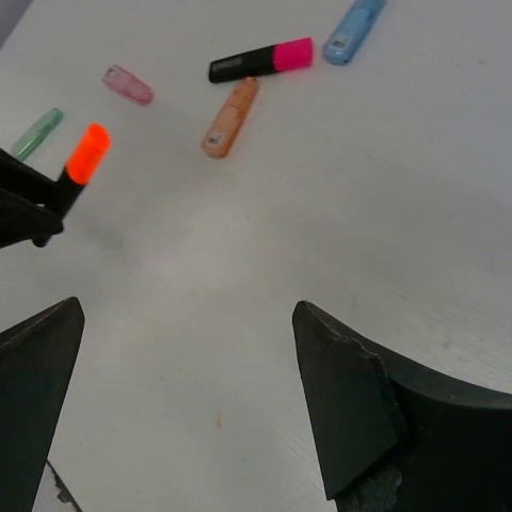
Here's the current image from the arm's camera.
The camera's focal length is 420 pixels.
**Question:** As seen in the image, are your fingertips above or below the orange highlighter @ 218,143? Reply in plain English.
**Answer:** The fingertips appear below the orange highlighter @ 218,143 in the image.

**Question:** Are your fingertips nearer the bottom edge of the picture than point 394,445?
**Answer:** No.

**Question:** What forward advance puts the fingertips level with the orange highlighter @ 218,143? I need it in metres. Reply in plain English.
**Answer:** Measured along the approach axis, the fingertips are short of the orange highlighter @ 218,143 by 0.251 m.

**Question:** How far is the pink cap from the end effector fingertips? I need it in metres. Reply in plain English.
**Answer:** The Euclidean distance from the gripper fingertips to the pink cap is 0.319 m.

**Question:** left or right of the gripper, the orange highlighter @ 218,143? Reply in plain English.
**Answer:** Relative to my fingers, the orange highlighter @ 218,143 is on my right.

